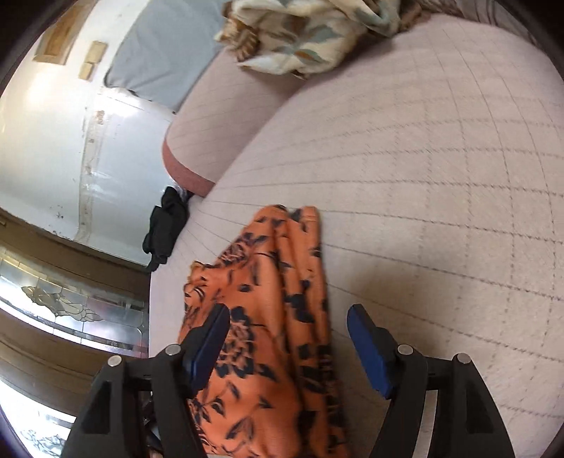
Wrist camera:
1. Which one is closer to the lens, the surface at (315, 336) or the surface at (172, 342), in this image?
surface at (315, 336)
2. What's the range from the camera to the surface at (308, 71) (inches)? No need to be exact. Leave out the unit.
11
3. What's the as-the-crow-flies distance from the surface at (376, 114) to the surface at (315, 336) (inches)? No need to be exact. Leave out the unit.
10
4. Looking at this photo, what's the depth of the surface at (391, 343) (inches)? No need to be exact. Leave out the unit.
3
5. I'm trying to tell which is farther from the camera, the surface at (295, 171) or the surface at (370, 245).
surface at (295, 171)
6. Estimate depth: the surface at (376, 114). Answer in inches. No need to be exact. Leave out the unit.
8
7. Length of the straight line joining the surface at (295, 171) and the surface at (370, 245) (inches)? No need to be exact. Leave out the unit.
7
